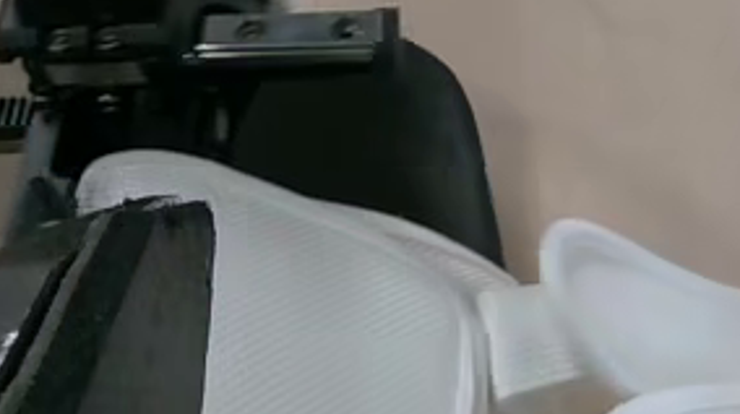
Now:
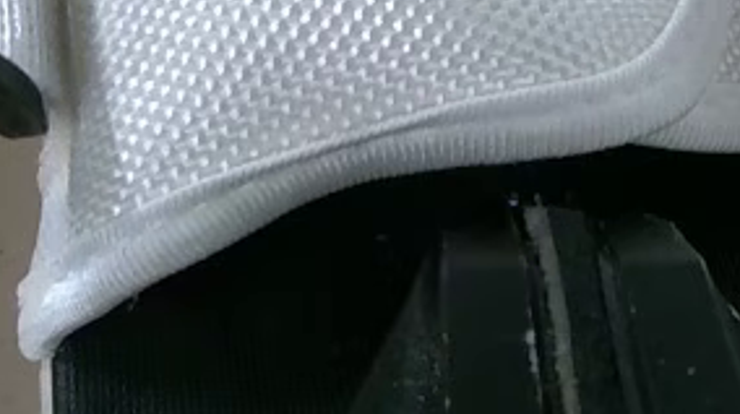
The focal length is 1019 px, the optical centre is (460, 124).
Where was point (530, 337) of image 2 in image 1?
out of view
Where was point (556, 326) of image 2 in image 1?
out of view
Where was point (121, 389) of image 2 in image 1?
out of view
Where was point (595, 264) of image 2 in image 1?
out of view
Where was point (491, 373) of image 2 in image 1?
out of view
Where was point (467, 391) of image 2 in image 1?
on the gripper
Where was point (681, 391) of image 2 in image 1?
on the gripper
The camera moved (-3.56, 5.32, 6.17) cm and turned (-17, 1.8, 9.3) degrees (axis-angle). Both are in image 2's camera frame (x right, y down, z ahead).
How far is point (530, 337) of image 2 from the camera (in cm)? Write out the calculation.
Match in image 1: out of view, so can't triangulate
Estimated depth ≈ 6.7 cm
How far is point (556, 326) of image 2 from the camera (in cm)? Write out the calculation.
Match in image 1: out of view, so can't triangulate
Estimated depth ≈ 6.9 cm
